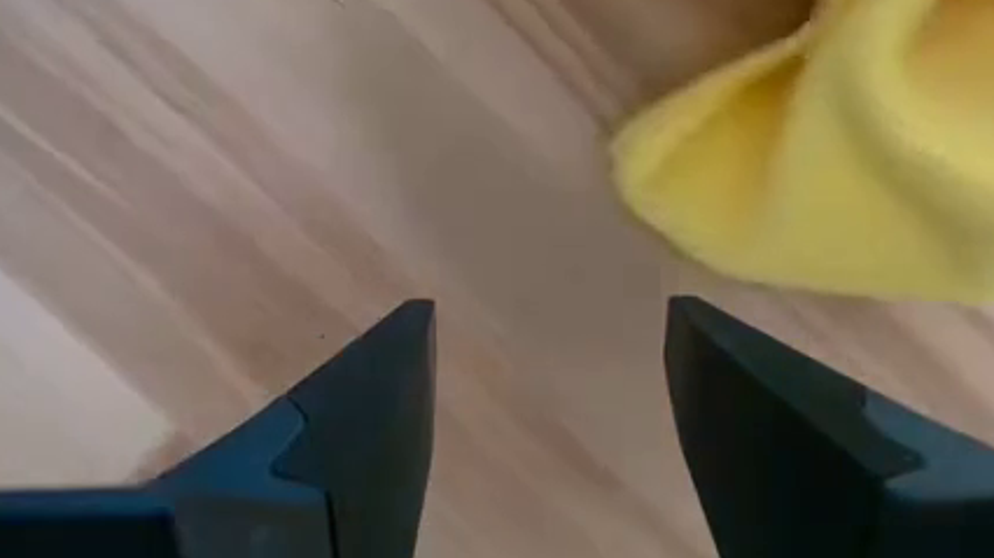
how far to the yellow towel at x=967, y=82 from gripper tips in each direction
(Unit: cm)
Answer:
6.9 centimetres right, 3.0 centimetres up and 2.7 centimetres forward
